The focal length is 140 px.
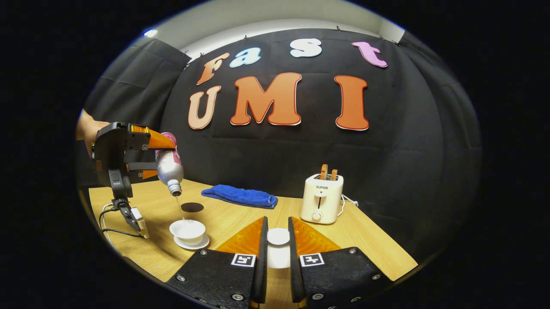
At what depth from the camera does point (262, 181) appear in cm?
68.0

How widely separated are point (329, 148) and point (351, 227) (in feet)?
1.212

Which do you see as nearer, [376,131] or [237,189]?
[376,131]

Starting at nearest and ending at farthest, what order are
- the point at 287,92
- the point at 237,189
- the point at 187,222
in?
the point at 187,222 → the point at 287,92 → the point at 237,189

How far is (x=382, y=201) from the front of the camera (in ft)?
1.593

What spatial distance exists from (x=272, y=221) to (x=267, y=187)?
271 millimetres

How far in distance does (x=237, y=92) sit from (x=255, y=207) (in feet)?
2.258

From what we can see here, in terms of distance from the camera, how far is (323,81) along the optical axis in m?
0.518

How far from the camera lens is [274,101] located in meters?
0.605

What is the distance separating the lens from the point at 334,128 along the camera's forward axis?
53.3cm

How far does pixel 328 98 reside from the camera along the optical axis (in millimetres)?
521

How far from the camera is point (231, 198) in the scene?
22.09 inches

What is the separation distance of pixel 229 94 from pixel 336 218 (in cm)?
86.0

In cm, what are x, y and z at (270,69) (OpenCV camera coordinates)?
(-3.7, -55.7, 60.9)

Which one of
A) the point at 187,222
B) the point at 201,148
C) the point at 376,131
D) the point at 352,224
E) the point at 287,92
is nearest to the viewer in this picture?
the point at 187,222

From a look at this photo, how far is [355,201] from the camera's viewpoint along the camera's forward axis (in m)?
0.547

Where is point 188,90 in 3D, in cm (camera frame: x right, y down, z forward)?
(-72.2, -63.1, 81.8)

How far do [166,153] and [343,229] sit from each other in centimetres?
53.3

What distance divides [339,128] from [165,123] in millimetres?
1269

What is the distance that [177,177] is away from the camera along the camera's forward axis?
23.5 cm

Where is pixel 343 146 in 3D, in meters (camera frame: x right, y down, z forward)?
(0.284, -0.057, 0.532)

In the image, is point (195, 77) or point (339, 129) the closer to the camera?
point (339, 129)

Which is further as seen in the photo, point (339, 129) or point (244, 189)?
point (244, 189)
